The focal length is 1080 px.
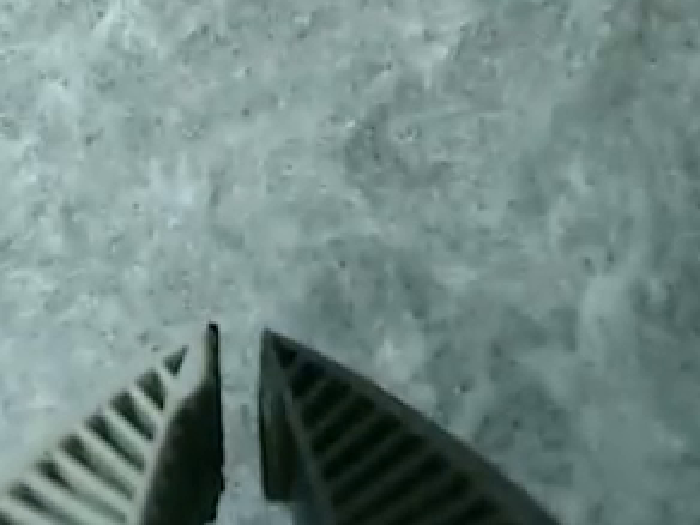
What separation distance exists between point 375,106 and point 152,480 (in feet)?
0.270

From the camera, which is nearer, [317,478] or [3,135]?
[317,478]

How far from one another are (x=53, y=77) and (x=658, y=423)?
108 mm

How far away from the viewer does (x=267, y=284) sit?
6.45 inches

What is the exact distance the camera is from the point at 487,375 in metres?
0.157

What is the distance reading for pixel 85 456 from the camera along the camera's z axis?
4.30 inches

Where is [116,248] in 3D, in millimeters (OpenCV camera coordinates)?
(-36, -2, 168)

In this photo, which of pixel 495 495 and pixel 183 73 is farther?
pixel 183 73

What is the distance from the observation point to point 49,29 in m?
0.179

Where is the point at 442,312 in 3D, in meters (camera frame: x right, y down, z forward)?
(0.014, 0.007, 0.160)

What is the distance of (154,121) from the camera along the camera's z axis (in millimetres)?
172

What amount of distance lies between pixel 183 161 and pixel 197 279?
19mm

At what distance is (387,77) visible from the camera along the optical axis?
0.169m

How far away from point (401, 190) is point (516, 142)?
19mm

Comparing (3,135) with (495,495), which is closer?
(495,495)

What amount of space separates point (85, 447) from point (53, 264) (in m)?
0.065

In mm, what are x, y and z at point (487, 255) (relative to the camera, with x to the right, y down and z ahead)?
(20, -1, 161)

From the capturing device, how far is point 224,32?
17.4 cm

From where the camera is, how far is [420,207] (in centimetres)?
16.4

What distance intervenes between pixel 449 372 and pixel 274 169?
0.041m

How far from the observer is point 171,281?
166mm
